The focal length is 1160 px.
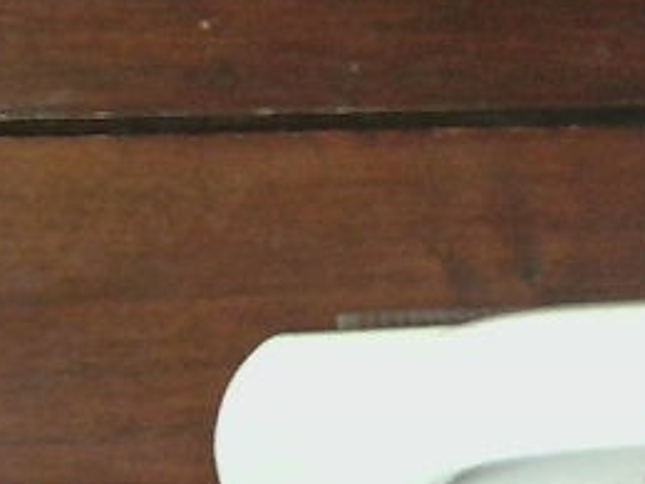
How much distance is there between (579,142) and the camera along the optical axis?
0.560 ft

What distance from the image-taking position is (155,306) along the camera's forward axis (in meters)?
0.158

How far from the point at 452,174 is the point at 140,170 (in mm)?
45

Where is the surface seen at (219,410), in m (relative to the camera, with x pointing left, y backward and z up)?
(0.014, -0.153, -0.022)

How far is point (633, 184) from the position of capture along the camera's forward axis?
16.9 cm

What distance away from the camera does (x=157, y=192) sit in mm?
164

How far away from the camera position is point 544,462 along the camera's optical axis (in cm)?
14.9

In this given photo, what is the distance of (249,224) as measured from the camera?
16.3 centimetres

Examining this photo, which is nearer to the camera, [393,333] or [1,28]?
[393,333]

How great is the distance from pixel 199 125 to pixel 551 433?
6.8cm

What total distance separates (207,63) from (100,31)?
17 millimetres

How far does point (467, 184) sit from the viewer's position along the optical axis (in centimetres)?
16.7

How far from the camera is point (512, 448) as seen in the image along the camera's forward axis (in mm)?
143

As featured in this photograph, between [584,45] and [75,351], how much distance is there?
0.089 meters

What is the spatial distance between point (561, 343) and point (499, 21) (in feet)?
0.190

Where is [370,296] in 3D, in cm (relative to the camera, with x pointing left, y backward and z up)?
(-0.7, -16.1, -0.7)

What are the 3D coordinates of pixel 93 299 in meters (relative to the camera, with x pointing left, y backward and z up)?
(0.031, -0.158, -0.008)

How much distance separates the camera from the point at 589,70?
6.98 inches

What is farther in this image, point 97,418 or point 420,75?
point 420,75

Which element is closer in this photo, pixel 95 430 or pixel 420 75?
pixel 95 430

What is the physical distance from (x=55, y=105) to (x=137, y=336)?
0.127 ft
